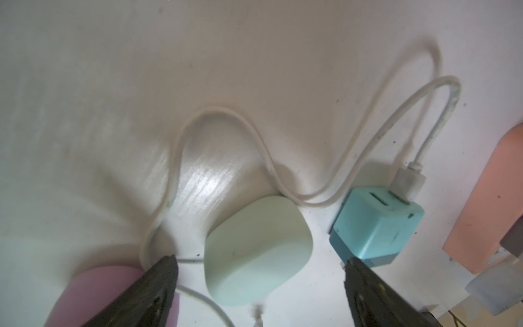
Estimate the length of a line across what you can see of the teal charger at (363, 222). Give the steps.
Real size ≈ 4.4 cm
Edge pixels: (340, 209), (403, 246)
Size in the image = √((403 - 340)² + (246 - 209)²) = 73 px
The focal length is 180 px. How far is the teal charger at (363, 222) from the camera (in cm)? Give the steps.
Depth = focal length × real size / size in the image = 180 × 4.4 / 73 = 10.8 cm
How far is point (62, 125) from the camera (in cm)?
5.9
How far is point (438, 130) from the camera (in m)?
0.11
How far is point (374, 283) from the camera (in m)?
0.07
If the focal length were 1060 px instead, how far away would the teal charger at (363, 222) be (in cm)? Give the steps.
Depth = focal length × real size / size in the image = 1060 × 4.4 / 73 = 63.9 cm
